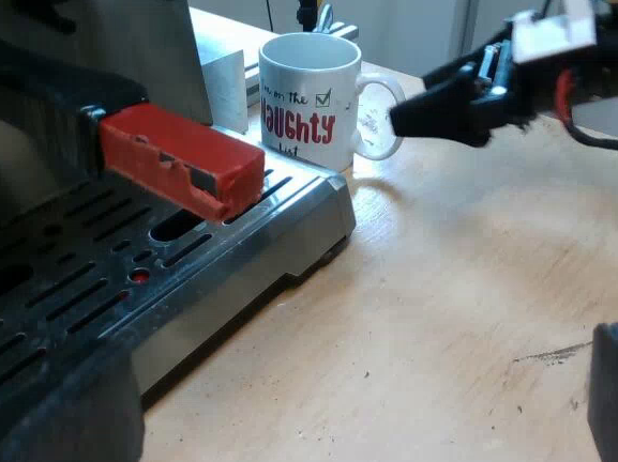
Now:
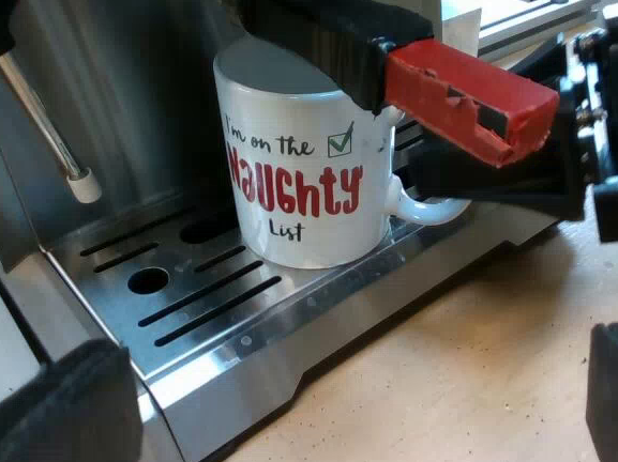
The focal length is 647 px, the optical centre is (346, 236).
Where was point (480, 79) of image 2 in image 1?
[191, 142]
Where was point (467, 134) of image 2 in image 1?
[185, 194]
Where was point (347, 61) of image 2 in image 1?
[60, 130]
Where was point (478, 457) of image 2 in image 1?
out of view
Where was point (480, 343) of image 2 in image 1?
[271, 377]
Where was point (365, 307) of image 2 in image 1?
[146, 364]
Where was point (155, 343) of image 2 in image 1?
out of view
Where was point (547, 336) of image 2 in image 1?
[333, 357]
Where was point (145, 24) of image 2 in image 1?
out of view
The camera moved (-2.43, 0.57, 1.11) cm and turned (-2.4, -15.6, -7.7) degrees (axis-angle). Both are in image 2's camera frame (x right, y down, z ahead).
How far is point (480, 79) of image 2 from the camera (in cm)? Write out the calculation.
Same point in image 1: (191, 142)
Lens distortion: small
With the camera's turn undone = (191, 142) rotated by (2.4, 15.6, 7.7) degrees = (385, 109)
Parallax in x = 385 - 480 = -95 px
Pixels from centre = 385 - 346 = 39 px
Depth = (focal length * move right - pixels from centre * move ahead) / parallax = (647 * (-2.43) - 39 * 1.11) / (-95) = (-1572.21 - 43.29) / (-95) = -1615.5 / (-95) = 17.0 cm
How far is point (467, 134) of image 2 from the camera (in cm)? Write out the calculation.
Same point in image 1: (185, 194)
Lens distortion: small
With the camera's turn undone = (185, 194) rotated by (2.4, 15.6, 7.7) degrees = (372, 159)
Parallax in x = 372 - 467 = -95 px
Pixels from centre = 372 - 346 = 26 px
Depth = (focal length * move right - pixels from centre * move ahead) / parallax = (647 * (-2.43) - 26 * 1.11) / (-95) = (-1572.21 - 28.86) / (-95) = -1601.07 / (-95) = 16.9 cm
